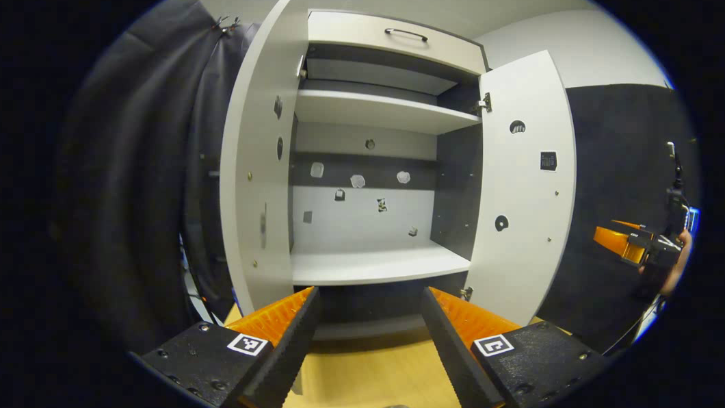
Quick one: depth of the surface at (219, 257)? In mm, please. 693 mm.
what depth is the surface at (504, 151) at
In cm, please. 40.6 cm from the camera.
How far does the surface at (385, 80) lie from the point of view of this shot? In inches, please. Approximately 24.0 in.
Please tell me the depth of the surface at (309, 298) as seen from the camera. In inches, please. Roughly 5.2 in.
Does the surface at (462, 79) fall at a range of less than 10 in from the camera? no
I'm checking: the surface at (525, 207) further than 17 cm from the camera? yes
